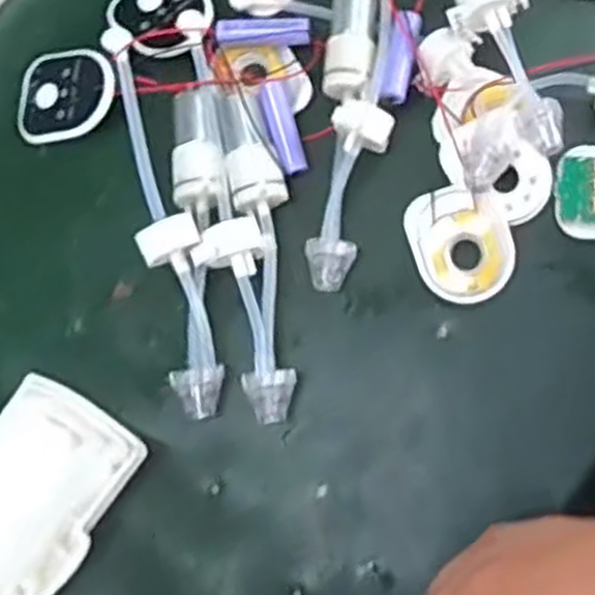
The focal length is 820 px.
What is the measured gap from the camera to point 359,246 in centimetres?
41.7

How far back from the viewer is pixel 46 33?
0.481 m

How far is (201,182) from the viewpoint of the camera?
0.423m

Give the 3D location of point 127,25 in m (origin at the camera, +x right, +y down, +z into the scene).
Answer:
(-0.093, -0.152, 0.460)

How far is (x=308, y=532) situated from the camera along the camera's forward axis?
40.1cm

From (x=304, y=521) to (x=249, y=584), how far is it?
0.113 feet

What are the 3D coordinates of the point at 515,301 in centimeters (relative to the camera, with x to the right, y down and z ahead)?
(10.8, 0.2, 39.8)

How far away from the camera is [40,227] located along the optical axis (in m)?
0.459

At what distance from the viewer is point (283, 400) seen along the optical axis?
406 mm

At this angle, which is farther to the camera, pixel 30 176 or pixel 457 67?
pixel 30 176

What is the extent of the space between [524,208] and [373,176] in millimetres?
80

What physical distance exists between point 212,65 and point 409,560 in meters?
0.263

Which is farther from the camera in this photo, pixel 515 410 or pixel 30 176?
pixel 30 176

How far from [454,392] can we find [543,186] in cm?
11.1

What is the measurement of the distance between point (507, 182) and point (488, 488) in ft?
0.480

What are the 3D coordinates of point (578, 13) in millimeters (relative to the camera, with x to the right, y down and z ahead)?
(156, -157, 421)

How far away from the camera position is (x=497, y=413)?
395 millimetres

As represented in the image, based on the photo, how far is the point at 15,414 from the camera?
0.403 meters

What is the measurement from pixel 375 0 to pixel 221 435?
0.768 ft

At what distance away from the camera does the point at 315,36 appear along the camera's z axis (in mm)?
438
